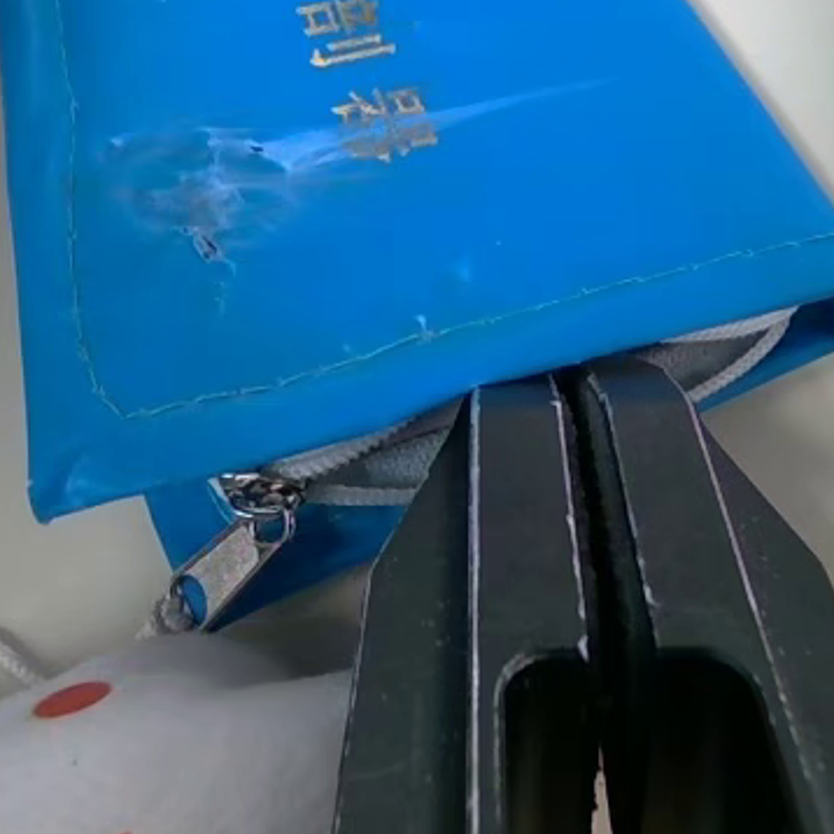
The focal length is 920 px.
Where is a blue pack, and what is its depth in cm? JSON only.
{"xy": [383, 133], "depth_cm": 10.6}
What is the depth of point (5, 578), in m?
0.106
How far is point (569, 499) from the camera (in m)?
0.067
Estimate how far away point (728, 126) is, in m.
0.113
